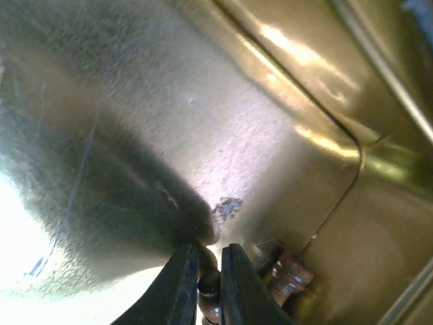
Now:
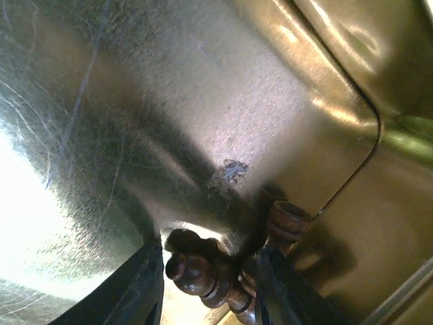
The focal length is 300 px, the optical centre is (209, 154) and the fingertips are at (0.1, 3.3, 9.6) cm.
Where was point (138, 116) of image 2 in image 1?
[138, 167]
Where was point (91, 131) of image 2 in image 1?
[96, 184]
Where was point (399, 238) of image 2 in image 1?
[387, 256]
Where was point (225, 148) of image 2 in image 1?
[220, 187]
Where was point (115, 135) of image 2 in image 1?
[119, 186]
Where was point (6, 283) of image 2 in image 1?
out of view
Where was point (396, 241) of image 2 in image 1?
[384, 260]
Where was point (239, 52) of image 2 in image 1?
[227, 101]
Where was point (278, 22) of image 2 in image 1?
[260, 73]
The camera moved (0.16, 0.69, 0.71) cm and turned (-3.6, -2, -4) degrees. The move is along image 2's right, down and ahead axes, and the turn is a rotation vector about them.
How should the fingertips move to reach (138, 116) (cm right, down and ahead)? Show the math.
In image 1: (138, 167)
Lens distortion: small
Without the rotation = (138, 167) rotated by (3.6, 2, 4) degrees = (149, 144)
Shift in y = 144 - 116 = 28 px
Pixels from centre = 144 - 154 = -10 px
Depth = (focal length · move down - pixels from centre · move ahead) / shift = (300 · 0.69 - (-10) · 0.71) / 28 = (207 - (-7.1)) / 28 = 214.1 / 28 = 7.6 cm
Right of the camera = (x - centre x) · depth / focal length = (138 - 209) · 7.6 / 300 = -1.8 cm
Down from the camera = (y - centre y) · depth / focal length = (116 - 154) · 7.6 / 300 = -1.0 cm
Offset = (right, down, depth) - fingertips = (-1.8, -1.0, 7.6) - (0.1, 3.3, 9.6) = (-1.9, -4.3, -2.0) cm
Between the fingers? no
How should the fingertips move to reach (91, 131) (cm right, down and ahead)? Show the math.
In image 1: (96, 184)
Lens distortion: small
Without the rotation = (96, 184) rotated by (3.6, 2, 4) degrees = (107, 157)
Shift in y = 157 - 131 = 26 px
Pixels from centre = 157 - 154 = 3 px
Depth = (focal length · move down - pixels from centre · move ahead) / shift = (300 · 0.69 - 3 · 0.71) / 26 = (207 - 2.13) / 26 = 204.87 / 26 = 7.9 cm
Right of the camera = (x - centre x) · depth / focal length = (91 - 209) · 7.9 / 300 = -3.1 cm
Down from the camera = (y - centre y) · depth / focal length = (131 - 154) · 7.9 / 300 = -0.6 cm
Offset = (right, down, depth) - fingertips = (-3.1, -0.6, 7.9) - (0.1, 3.3, 9.6) = (-3.2, -3.9, -1.7) cm
Between the fingers? no
